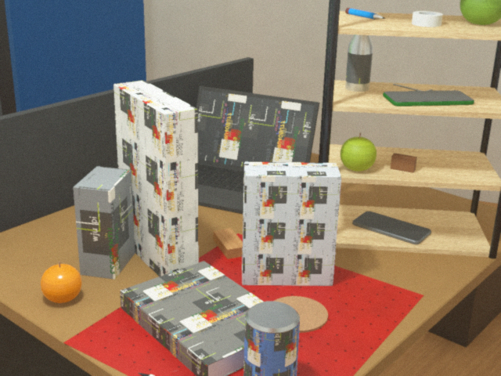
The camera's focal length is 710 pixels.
| measured depth of the box at column 104, row 222 | 1.2 meters |
| sensor-to-pixel column 386, row 182 distance | 1.3 meters |
| estimated depth of the book at column 194, row 316 | 1.1 meters |
| depth order the phone at column 392, row 227 vs pixel column 168, row 309 - farther | The phone at column 392, row 227 |
| 3D dist the book at column 194, row 316 to the phone at column 392, row 227 | 0.5 meters |
